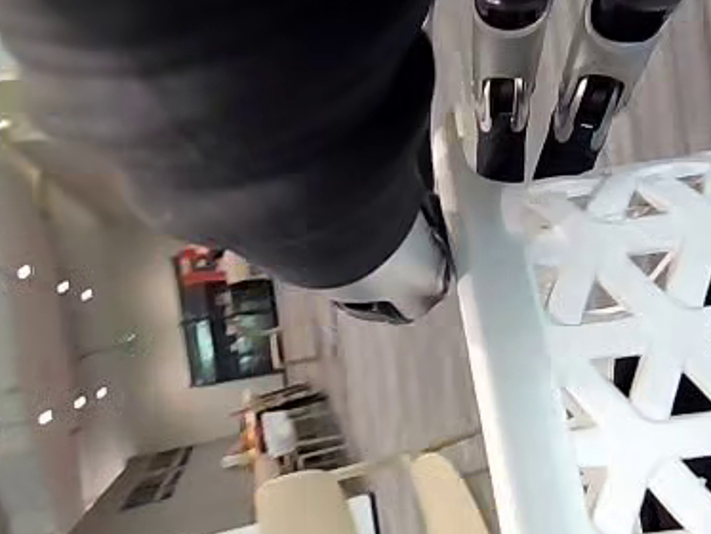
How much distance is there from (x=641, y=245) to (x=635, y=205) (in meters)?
0.011

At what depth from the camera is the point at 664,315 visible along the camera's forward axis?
10.0 centimetres

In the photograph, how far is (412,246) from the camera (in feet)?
0.316

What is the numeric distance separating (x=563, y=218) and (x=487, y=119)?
3.4cm

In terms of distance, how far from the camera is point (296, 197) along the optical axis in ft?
0.218

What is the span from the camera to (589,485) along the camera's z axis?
97 millimetres

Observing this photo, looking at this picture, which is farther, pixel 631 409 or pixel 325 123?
pixel 631 409

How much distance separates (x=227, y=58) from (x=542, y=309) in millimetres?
75

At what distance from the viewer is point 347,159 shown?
6.5 cm

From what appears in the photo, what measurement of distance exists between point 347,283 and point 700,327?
6.5 cm

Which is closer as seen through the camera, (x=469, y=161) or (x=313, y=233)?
(x=313, y=233)

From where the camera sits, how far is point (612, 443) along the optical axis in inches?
3.80

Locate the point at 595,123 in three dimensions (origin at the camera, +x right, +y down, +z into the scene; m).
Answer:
(0.056, -0.034, 0.130)

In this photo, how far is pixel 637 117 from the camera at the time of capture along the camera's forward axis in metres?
0.991

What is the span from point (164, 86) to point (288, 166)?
0.048ft

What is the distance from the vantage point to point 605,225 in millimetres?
108

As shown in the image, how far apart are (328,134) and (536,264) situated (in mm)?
61

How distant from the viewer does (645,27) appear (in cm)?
10.6

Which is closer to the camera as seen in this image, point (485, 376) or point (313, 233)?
point (313, 233)

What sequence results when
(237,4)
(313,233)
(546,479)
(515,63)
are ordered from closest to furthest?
(237,4), (313,233), (546,479), (515,63)

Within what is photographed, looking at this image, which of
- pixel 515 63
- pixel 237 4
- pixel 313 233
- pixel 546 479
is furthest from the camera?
pixel 515 63

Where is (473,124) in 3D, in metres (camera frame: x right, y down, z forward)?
(0.030, -0.036, 0.142)

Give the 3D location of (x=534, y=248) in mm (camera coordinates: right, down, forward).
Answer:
(35, -4, 109)
